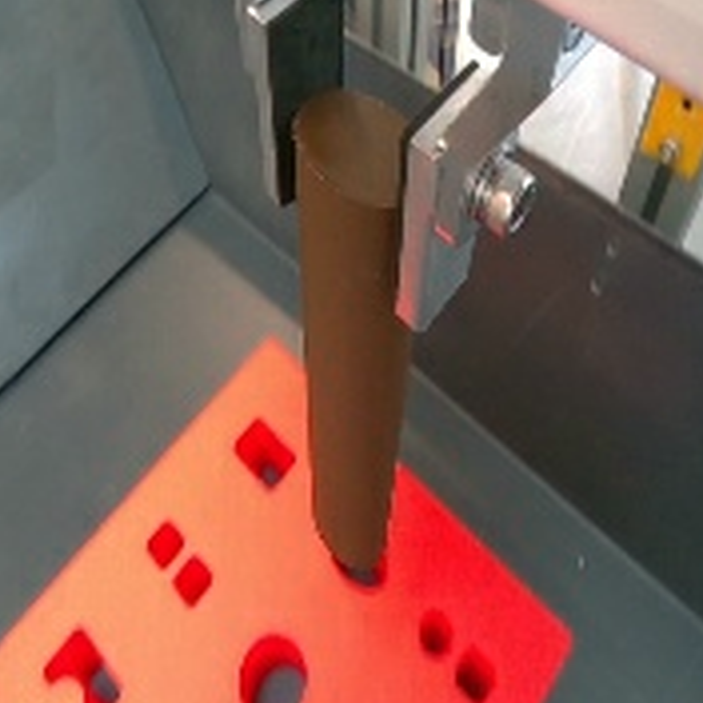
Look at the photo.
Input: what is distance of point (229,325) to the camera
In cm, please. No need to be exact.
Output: 48 centimetres
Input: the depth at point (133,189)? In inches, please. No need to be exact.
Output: 20 inches
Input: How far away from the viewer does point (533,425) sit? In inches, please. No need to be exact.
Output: 16 inches
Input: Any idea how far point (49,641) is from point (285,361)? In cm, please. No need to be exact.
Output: 18 centimetres
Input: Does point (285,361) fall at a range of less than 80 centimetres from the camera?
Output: yes
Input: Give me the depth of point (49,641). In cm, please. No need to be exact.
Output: 33 centimetres
